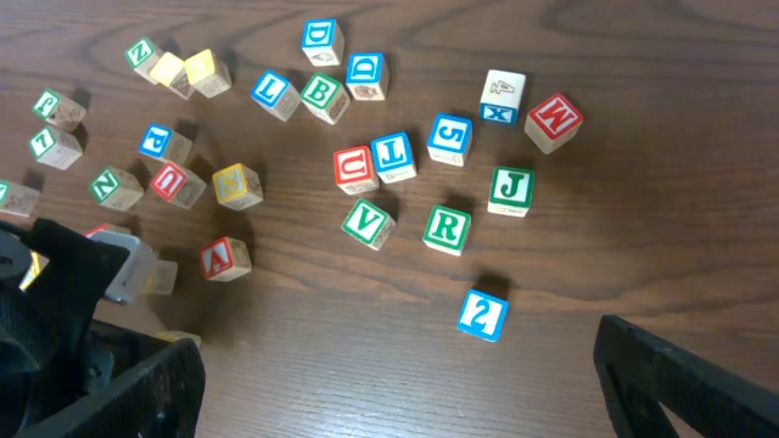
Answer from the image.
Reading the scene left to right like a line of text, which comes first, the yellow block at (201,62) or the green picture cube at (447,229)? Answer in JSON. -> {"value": "the yellow block"}
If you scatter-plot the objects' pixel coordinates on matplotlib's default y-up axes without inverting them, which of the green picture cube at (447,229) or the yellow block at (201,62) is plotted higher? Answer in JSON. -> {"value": "the green picture cube"}
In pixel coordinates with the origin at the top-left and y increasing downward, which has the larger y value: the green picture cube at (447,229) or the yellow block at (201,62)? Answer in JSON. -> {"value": "the green picture cube"}
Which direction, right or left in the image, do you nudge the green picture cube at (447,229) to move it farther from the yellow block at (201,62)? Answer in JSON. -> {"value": "right"}
